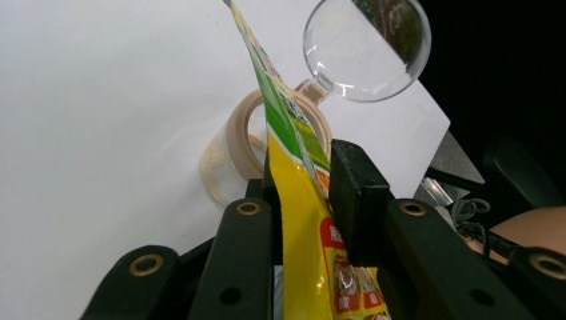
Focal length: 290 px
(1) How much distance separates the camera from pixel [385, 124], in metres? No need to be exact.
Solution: Looking through the camera, pixel [385, 124] is about 0.40 metres away.
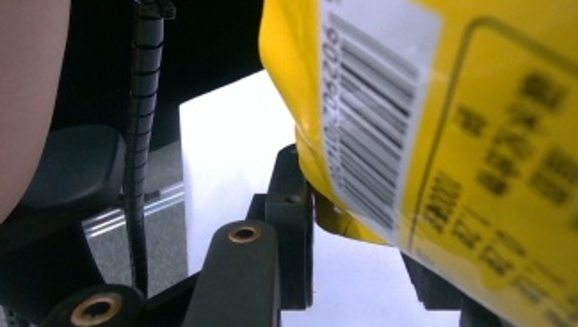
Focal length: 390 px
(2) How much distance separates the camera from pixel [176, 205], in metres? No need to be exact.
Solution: Looking through the camera, pixel [176, 205] is about 1.23 metres away.
